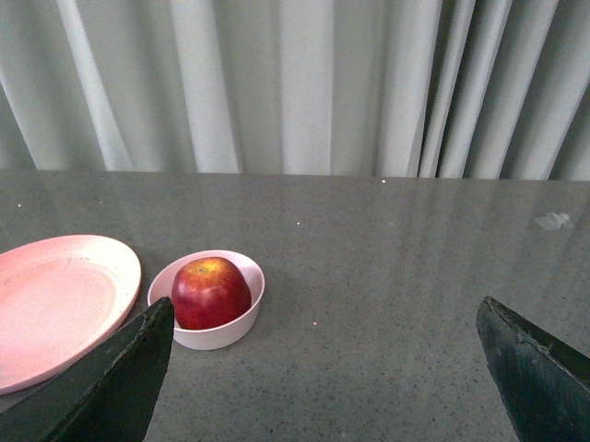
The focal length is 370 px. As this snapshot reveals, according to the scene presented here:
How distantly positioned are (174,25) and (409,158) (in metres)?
0.47

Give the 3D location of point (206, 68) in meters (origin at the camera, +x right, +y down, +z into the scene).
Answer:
(-0.154, -0.270, 0.629)

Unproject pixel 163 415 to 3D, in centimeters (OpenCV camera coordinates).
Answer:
(-11.5, 16.6, 31.7)

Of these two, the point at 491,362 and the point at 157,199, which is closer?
the point at 491,362

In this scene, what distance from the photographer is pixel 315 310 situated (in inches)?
16.57

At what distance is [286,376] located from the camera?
1.146 ft

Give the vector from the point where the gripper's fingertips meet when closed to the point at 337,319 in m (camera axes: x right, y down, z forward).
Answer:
(0.040, 0.082, 0.310)

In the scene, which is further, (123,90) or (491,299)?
(123,90)

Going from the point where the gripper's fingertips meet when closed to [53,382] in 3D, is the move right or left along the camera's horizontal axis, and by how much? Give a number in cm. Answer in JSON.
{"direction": "left", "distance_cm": 5.3}

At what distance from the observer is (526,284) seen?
45.8cm

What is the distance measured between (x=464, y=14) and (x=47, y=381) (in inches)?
27.07

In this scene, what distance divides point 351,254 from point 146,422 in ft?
1.44

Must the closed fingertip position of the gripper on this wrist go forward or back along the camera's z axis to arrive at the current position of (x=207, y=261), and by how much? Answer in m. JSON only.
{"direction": "forward", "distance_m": 0.270}

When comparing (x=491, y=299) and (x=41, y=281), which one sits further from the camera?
(x=41, y=281)

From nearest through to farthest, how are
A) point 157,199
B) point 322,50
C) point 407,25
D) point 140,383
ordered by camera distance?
point 140,383
point 407,25
point 322,50
point 157,199

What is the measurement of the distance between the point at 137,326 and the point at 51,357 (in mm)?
363

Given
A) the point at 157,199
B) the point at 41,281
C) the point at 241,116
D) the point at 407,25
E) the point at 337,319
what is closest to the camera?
the point at 337,319

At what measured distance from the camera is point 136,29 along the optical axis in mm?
619

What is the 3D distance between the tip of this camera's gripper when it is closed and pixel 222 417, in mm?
268

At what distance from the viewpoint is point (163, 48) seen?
0.64m

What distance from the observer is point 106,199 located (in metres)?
0.65

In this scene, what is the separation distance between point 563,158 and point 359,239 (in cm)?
46.1

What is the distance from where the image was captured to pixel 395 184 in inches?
27.85

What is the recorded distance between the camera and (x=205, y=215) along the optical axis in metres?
0.60

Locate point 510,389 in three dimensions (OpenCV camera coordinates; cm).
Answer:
(5.1, 3.9, 8.7)

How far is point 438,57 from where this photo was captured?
0.59m

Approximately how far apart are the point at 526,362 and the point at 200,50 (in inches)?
25.86
